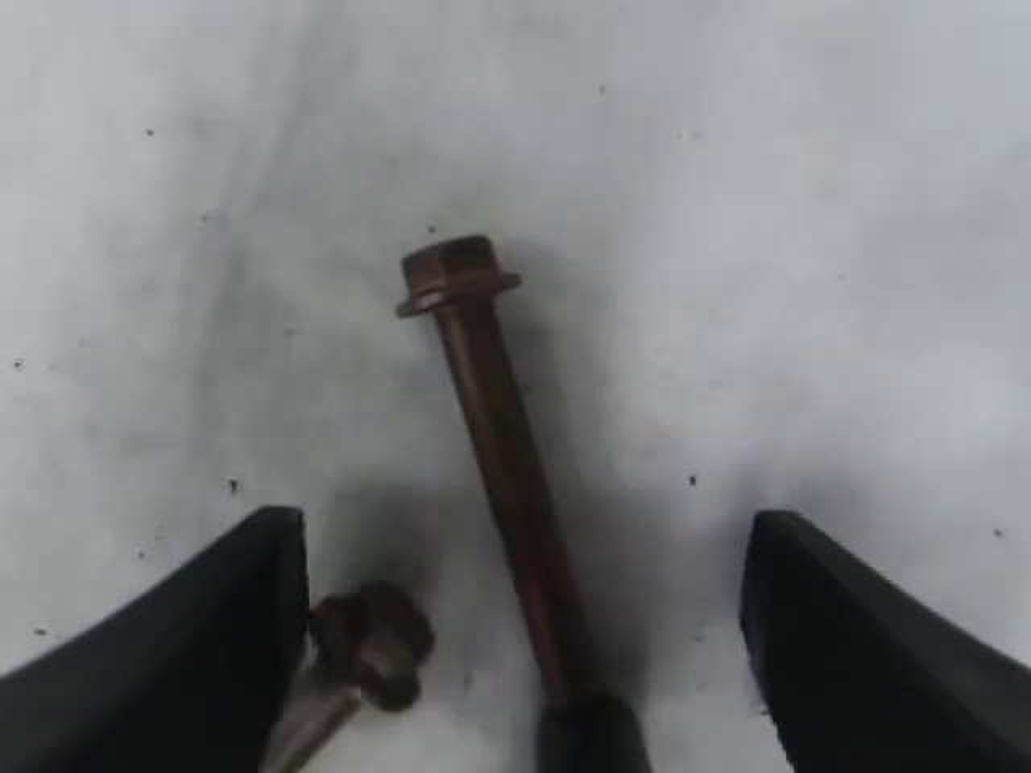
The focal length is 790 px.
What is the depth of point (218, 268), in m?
0.14
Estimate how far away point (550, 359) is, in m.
0.14
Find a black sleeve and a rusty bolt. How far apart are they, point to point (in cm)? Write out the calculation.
Black sleeve: pixel (588, 743), depth: about 11.1 cm
Rusty bolt: pixel (496, 443), depth: about 12.4 cm
Gap across the image: about 4.2 cm
Depth gap = 12.4 - 11.1 = 1.3 cm
Total distance = sqrt(gap across the image^2 + depth gap^2) = sqrt(4.2^2 + 1.3^2) = 4.4 cm
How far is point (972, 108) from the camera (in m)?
0.14
